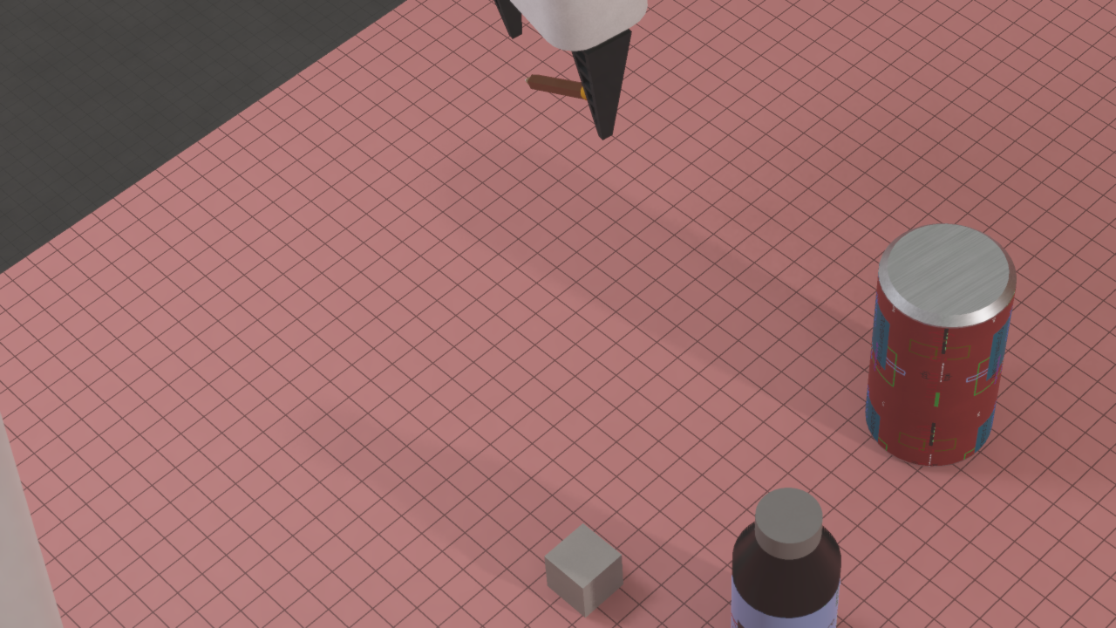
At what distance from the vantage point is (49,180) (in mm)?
2251

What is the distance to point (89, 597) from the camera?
42.93 inches

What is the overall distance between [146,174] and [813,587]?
1416 millimetres

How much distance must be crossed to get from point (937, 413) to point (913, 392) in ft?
0.061

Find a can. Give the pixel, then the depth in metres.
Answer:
[938,343], 1.031 metres

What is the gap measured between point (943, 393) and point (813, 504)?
0.130m

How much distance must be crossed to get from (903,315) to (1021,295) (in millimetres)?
178

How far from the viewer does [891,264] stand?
104.2 cm

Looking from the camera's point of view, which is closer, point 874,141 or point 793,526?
point 793,526

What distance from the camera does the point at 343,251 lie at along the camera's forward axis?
1230mm

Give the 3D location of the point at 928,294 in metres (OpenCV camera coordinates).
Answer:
(0.177, -0.009, 1.029)

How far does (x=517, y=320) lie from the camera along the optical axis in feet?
3.906

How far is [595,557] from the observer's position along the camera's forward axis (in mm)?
1057

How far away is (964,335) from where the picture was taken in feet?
3.366

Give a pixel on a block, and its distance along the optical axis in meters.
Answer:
(584, 569), 1.053 meters

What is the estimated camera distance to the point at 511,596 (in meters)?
1.077

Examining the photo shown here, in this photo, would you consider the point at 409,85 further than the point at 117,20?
No

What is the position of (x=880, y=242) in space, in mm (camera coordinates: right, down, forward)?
(181, -40, 1212)

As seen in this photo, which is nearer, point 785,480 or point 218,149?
point 785,480
